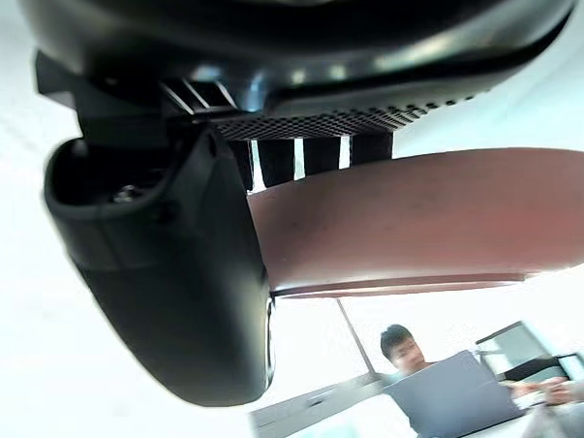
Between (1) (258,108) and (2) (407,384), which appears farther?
(2) (407,384)

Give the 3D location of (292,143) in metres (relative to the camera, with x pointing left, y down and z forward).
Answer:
(0.000, -0.031, 0.120)

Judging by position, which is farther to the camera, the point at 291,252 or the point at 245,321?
the point at 291,252

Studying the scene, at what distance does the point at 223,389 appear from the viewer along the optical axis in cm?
7.7

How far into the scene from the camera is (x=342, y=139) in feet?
0.393

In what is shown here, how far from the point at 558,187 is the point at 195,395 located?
0.119 meters

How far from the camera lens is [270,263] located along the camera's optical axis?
9.8 cm

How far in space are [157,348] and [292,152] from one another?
0.087 meters

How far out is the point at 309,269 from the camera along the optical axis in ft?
0.316

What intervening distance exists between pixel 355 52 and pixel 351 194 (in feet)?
0.159

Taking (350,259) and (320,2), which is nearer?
(320,2)

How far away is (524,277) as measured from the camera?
9.7 centimetres

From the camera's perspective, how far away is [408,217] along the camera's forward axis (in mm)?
88

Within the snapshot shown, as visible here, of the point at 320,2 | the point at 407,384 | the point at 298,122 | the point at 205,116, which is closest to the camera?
the point at 320,2

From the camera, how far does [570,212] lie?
86 millimetres

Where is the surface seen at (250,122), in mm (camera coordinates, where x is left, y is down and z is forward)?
(12, -27, 83)

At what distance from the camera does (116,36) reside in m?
0.045

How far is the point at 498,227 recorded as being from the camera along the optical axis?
8.6 cm

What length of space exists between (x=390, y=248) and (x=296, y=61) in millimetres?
62

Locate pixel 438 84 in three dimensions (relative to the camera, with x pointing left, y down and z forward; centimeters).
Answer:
(-2.9, -2.6, 5.7)

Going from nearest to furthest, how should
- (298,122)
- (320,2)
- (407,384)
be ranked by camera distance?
(320,2), (298,122), (407,384)
